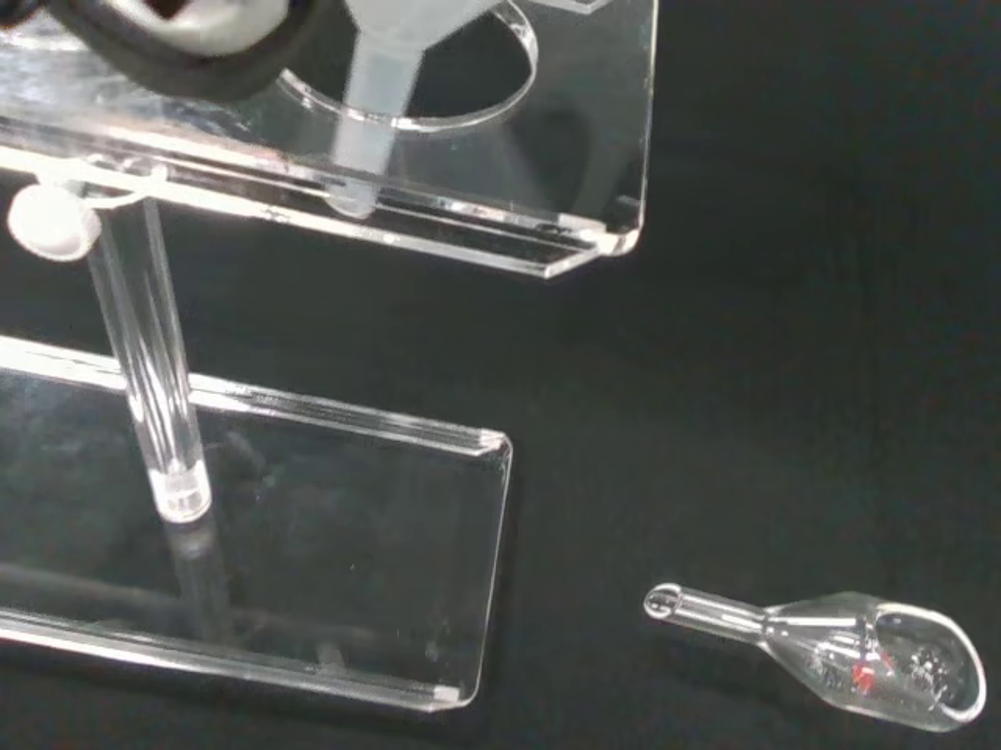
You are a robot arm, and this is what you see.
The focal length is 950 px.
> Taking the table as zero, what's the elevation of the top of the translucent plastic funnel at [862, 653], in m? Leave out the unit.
0.022
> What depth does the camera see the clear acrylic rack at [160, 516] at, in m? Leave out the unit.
0.299
